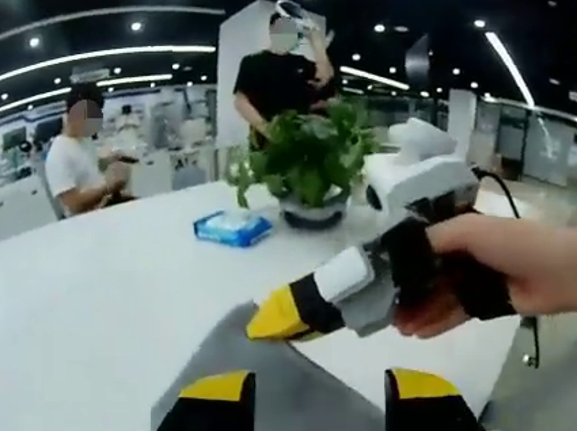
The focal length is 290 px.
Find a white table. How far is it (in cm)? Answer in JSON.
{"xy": [72, 328], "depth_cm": 32.6}
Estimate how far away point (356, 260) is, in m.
0.15
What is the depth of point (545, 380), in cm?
27.1
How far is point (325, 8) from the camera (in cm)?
306.1
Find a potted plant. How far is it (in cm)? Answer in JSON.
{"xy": [310, 157], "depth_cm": 60.7}
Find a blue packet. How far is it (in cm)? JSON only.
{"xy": [234, 227], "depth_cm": 62.4}
